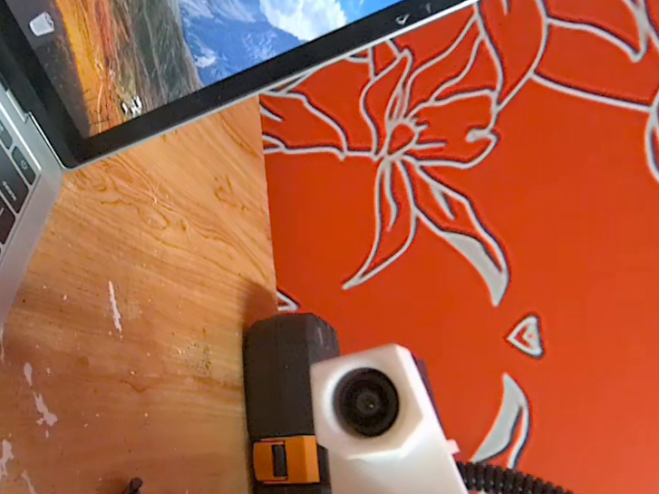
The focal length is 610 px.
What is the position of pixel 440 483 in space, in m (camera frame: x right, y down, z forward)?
(0.032, 0.068, 0.195)

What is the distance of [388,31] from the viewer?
290mm

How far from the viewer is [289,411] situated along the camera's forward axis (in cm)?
52.6

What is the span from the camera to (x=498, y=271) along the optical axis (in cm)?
76.7

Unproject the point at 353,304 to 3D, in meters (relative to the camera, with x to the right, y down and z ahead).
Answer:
(0.023, 0.068, 0.787)

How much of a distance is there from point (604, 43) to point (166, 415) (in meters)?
0.645

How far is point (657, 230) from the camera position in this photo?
74.7cm

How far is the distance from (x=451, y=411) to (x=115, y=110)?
57.1cm

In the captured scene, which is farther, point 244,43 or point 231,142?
point 231,142

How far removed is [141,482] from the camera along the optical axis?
0.332 m

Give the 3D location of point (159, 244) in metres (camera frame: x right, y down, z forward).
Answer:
(-0.118, -0.003, 0.415)

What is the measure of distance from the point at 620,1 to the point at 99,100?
27.13 inches

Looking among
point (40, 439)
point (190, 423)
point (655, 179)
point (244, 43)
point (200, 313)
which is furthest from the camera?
point (655, 179)

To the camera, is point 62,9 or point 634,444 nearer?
point 62,9

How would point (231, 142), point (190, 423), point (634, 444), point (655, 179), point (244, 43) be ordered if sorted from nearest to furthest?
1. point (244, 43)
2. point (190, 423)
3. point (231, 142)
4. point (634, 444)
5. point (655, 179)

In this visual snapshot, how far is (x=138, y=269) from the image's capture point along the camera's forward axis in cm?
37.3

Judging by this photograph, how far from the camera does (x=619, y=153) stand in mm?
771

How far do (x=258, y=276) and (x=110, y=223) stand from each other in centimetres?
31.1

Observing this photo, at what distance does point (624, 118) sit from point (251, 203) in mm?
404

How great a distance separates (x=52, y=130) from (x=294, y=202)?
1.826 feet

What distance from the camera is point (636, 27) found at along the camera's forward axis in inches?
31.36

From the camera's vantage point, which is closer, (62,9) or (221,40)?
(62,9)

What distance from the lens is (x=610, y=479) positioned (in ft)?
2.301
